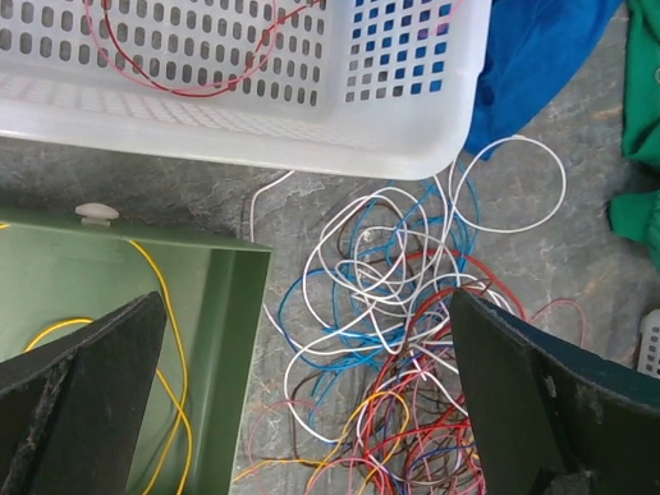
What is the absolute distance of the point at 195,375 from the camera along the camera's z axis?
32.8 cm

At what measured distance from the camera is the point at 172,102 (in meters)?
0.281

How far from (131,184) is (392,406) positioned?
25.5cm

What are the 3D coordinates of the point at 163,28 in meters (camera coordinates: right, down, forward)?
(-0.098, -0.128, 0.288)

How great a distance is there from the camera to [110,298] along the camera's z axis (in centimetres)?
29.7

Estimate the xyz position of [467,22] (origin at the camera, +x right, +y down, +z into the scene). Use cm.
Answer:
(7.3, -12.0, 26.7)

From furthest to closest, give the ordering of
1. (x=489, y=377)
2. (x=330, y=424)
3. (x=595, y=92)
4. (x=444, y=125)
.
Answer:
(x=595, y=92)
(x=330, y=424)
(x=444, y=125)
(x=489, y=377)

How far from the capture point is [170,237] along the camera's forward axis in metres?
0.264

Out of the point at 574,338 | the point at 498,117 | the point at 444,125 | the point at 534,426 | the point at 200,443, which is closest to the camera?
the point at 534,426

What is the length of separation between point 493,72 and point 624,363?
14.55 inches

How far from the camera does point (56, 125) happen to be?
0.606ft

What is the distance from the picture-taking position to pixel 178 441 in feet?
1.074

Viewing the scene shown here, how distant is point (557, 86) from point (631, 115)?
0.107m

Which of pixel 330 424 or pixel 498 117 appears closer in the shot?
pixel 330 424

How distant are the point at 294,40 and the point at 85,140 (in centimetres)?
18.0

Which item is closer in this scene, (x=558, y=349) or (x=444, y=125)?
(x=558, y=349)

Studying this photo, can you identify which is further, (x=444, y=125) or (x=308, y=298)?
(x=308, y=298)

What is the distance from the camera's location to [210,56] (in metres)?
0.301

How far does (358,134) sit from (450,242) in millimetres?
155

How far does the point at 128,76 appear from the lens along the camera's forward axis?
0.283 metres

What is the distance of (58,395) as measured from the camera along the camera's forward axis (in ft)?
0.285

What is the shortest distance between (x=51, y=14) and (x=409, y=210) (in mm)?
268

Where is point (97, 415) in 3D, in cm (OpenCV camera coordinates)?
(-4.9, 3.5, 10.3)
